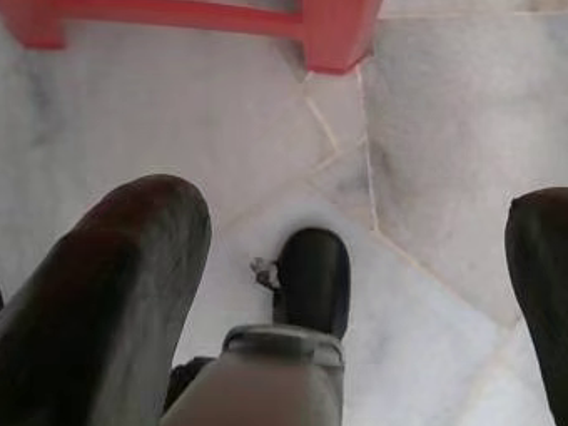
Operator: Is the point at x=156, y=76 more than 900 mm from where the picture was taken? (Y/N)
Robot: N
Operator: For this image, determine the depth of the point at x=321, y=69. (in mm)
Robot: 628 mm
Operator: the point at x=475, y=381 vs the point at x=112, y=202, which is further away
Robot: the point at x=475, y=381
Operator: Give the depth of the point at x=458, y=425 relative to the camera. (in mm)
Robot: 669 mm
Operator: how far between the point at x=475, y=381 and the point at x=156, y=76
(in mm)
Robot: 433 mm
Operator: Give me the depth of the point at x=481, y=346. (in mm)
Robot: 667 mm
Operator: Estimate the real-world distance between the point at x=112, y=202 and the point at x=481, y=346. (in mm)
Robot: 619 mm
